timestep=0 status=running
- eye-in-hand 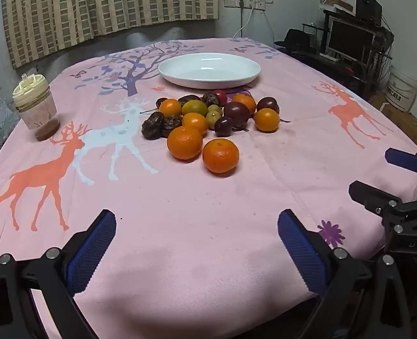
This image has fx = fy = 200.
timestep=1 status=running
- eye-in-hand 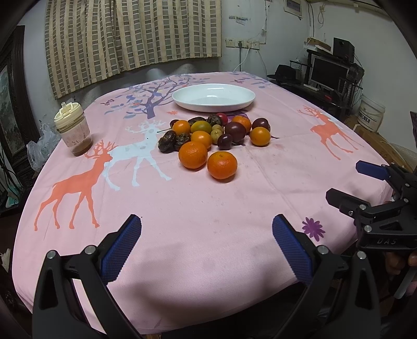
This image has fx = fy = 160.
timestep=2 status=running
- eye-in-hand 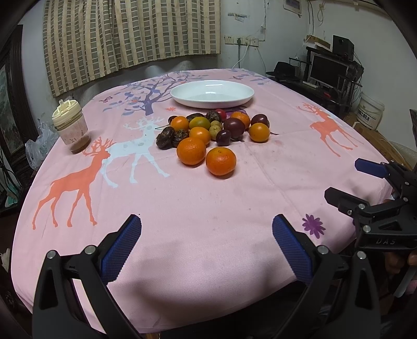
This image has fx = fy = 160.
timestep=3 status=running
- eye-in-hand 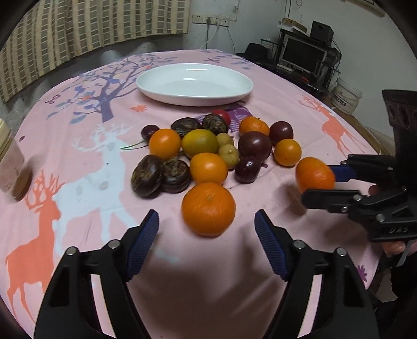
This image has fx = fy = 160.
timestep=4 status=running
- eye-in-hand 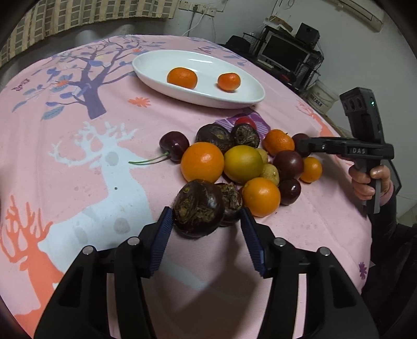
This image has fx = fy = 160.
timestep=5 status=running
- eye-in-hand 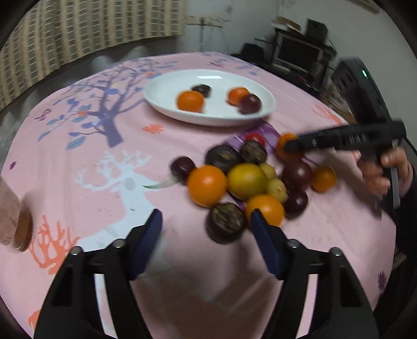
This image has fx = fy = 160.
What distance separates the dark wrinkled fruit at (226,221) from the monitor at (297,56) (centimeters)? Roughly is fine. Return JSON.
{"estimate_cm": 163}
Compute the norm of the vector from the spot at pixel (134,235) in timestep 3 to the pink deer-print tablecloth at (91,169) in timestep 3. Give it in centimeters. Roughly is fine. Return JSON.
{"estimate_cm": 14}
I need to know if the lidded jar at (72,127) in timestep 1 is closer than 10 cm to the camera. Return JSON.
{"estimate": false}
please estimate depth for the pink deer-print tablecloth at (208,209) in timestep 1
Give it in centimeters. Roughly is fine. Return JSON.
{"estimate_cm": 20}
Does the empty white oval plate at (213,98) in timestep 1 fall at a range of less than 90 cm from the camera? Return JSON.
{"estimate": true}
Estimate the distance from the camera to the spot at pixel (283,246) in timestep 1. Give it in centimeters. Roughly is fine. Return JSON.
{"estimate_cm": 9}
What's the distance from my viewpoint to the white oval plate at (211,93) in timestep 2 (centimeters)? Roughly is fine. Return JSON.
{"estimate_cm": 49}
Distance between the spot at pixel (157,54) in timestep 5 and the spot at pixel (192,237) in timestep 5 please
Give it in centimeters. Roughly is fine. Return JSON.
{"estimate_cm": 118}
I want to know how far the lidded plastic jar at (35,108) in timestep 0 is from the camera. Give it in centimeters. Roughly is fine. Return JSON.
{"estimate_cm": 24}
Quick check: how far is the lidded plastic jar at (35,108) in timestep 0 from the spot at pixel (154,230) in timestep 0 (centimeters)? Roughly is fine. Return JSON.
{"estimate_cm": 31}
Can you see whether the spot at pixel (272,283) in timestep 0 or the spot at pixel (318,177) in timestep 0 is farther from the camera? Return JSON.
{"estimate": "spot at pixel (318,177) in timestep 0"}
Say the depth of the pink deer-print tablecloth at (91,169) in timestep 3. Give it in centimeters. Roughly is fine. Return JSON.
{"estimate_cm": 17}
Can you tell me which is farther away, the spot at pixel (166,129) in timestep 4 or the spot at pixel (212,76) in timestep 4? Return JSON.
{"estimate": "spot at pixel (212,76) in timestep 4"}
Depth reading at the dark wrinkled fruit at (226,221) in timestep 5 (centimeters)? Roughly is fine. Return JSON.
{"estimate_cm": 13}
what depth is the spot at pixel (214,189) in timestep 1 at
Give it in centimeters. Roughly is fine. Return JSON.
{"estimate_cm": 22}
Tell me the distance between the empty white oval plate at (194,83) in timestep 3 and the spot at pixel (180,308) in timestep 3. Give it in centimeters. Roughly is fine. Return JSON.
{"estimate_cm": 40}
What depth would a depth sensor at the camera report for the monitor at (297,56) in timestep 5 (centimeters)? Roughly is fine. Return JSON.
{"estimate_cm": 101}
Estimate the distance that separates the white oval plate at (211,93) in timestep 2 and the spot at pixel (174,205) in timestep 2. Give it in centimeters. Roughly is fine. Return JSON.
{"estimate_cm": 43}
